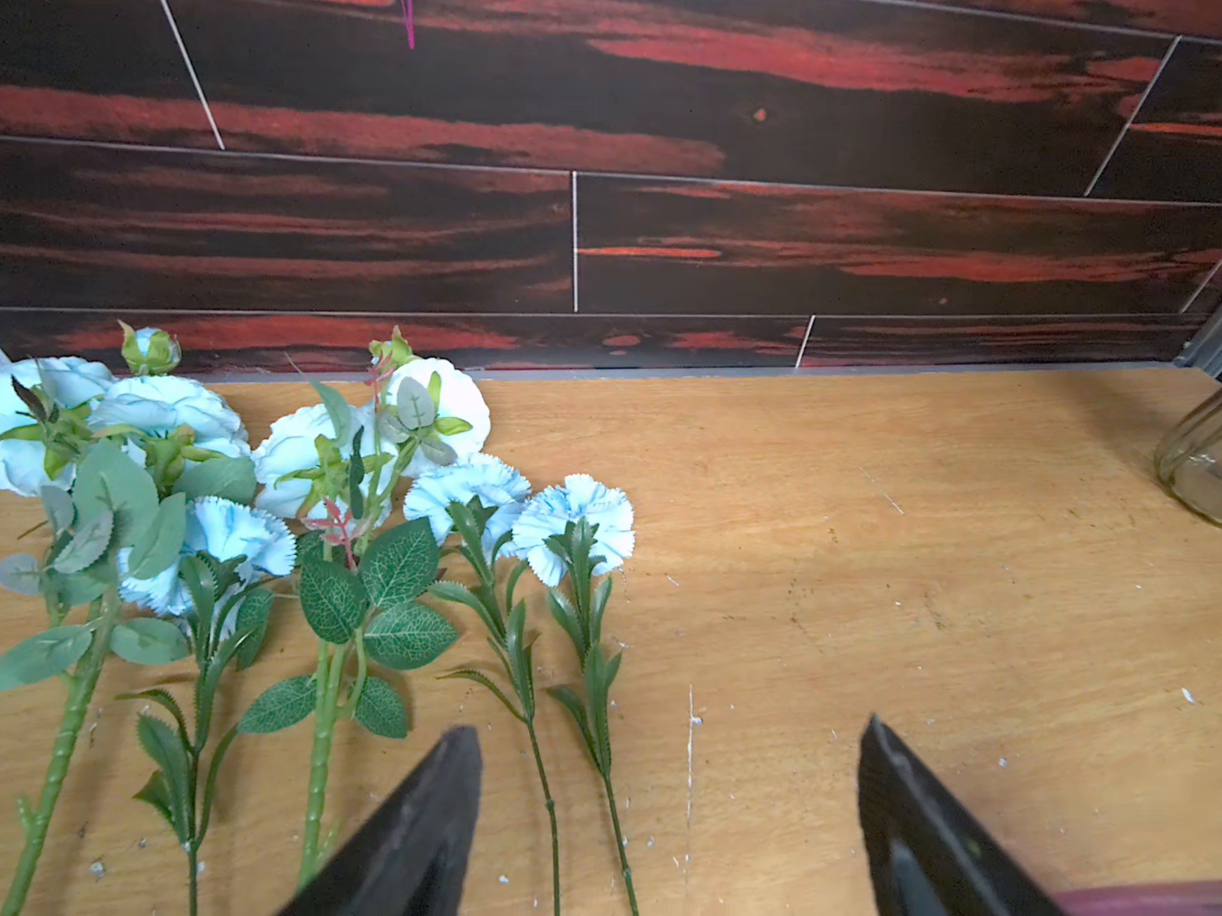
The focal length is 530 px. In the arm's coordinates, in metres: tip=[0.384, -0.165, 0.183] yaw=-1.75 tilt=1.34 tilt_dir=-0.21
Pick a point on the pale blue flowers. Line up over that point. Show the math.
Pale blue flowers: pixel (243, 530)
Spot straight below the gripper: below the image
Gap right in the image ≈ -0.191 m
Gap up in the image ≈ 0.136 m
Image right, in the arm's axes = (cos(yaw), sin(yaw)) = (cos(-1.75), sin(-1.75)) = (-0.178, -0.984)
Image up, in the arm's axes = (-sin(yaw), cos(yaw)) = (0.984, -0.178)
Move = gap right × image right + gap up × image up = -0.191 × (-0.178, -0.984) + 0.136 × (0.984, -0.178) = (0.168, 0.164) m
New position = tip + move = (0.384, -0.165) + (0.168, 0.164) = (0.552, -0.001) m
Length of the move = √(0.168² + 0.164²) = 0.235 m
Already lined up (within 0.02 m)? 0.235 ≥ 0.02, so no
